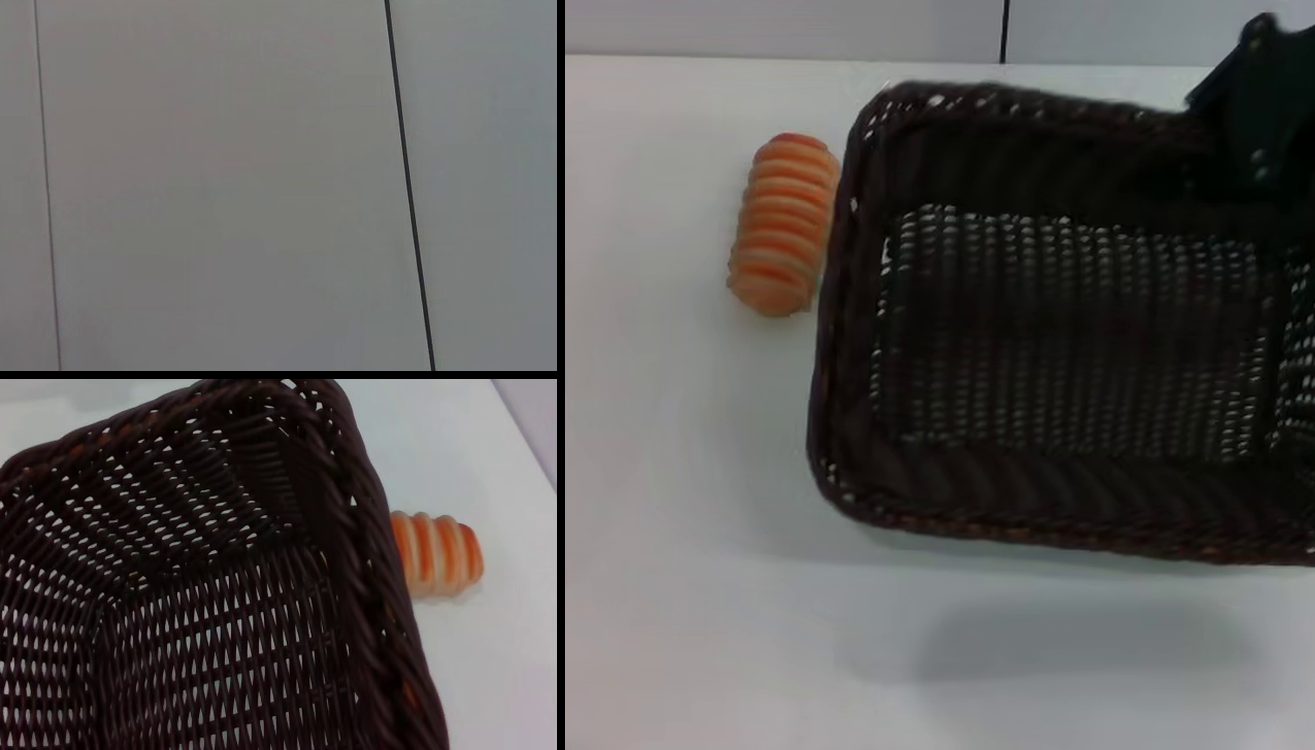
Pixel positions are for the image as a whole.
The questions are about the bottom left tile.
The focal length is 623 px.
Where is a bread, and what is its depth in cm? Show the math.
Position in the image: (435, 556)
Endpoints: (432, 519), (450, 596)
Size in pixels = √((450 - 432)² + (596 - 519)²) = 79 px
Real size ≈ 5.5 cm
Depth = focal length × real size / size in pixels = 623 × 5.5 / 79 = 43.4 cm
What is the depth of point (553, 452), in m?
0.564
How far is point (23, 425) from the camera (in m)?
0.494
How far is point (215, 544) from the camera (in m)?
0.368
